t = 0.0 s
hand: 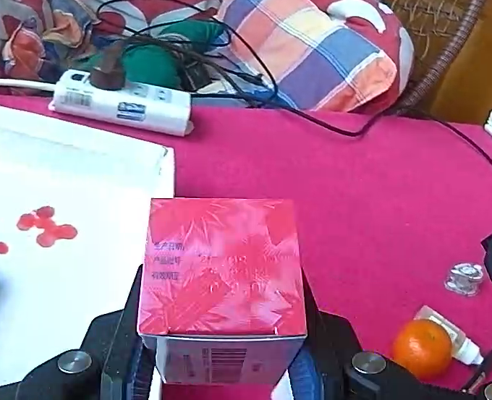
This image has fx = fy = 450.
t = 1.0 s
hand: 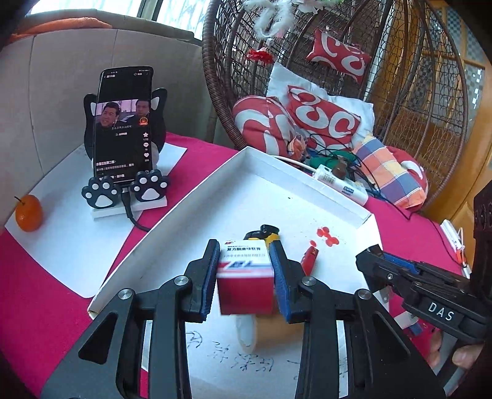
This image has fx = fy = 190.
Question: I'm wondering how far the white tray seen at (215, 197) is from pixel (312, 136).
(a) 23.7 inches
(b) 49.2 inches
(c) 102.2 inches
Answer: a

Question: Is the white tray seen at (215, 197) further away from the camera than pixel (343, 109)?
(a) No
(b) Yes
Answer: a

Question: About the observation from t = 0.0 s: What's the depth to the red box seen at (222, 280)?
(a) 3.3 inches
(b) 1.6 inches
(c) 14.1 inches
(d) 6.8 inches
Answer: a

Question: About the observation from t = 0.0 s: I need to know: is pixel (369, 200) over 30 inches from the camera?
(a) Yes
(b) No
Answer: b

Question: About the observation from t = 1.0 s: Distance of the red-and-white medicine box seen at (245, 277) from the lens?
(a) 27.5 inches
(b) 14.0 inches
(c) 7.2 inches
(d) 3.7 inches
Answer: d

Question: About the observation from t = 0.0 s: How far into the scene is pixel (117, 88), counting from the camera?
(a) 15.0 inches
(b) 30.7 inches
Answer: a

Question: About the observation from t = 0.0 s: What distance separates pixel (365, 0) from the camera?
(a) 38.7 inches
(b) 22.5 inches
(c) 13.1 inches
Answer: b

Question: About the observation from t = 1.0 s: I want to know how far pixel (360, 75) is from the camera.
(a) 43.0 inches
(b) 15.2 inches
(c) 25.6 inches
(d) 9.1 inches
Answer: c

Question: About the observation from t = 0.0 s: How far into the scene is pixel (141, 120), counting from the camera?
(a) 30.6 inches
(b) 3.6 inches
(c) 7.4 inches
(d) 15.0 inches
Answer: d

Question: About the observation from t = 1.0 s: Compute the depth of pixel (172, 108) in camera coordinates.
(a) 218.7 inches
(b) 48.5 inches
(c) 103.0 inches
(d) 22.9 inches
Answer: d

